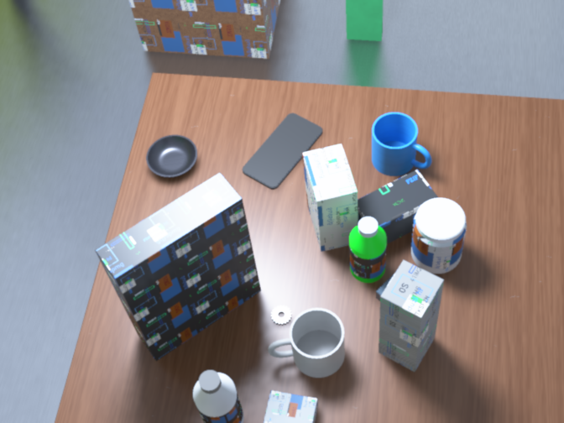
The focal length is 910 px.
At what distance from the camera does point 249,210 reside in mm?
1597

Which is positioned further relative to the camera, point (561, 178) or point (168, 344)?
point (561, 178)

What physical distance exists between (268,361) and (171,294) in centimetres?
21.1

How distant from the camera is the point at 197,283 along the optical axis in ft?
4.47

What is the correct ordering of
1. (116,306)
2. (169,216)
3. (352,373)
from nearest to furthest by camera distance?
(169,216) < (352,373) < (116,306)

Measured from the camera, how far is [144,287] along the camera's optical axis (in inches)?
50.38

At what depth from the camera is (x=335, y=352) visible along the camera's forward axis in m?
1.37

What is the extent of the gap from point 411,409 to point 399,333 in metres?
0.14

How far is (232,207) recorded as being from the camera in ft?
4.18

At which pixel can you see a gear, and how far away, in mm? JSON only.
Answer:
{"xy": [279, 311], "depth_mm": 1480}

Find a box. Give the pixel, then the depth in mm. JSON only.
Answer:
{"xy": [409, 315], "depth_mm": 1264}

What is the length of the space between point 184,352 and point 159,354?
0.04 metres

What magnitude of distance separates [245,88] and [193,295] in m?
0.52

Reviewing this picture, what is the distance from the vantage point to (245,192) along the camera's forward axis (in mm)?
1617

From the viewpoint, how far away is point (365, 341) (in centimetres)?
145.0

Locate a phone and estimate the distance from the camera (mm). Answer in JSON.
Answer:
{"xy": [282, 151], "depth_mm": 1648}

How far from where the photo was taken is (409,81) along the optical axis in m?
2.79

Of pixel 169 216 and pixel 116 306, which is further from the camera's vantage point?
pixel 116 306

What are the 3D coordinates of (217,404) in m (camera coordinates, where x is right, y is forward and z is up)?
(-0.090, 1.285, -0.271)

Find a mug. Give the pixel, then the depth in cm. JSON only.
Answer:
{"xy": [314, 341], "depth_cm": 145.2}

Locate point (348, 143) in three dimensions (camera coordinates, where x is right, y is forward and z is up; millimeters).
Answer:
(121, 1656, 123)
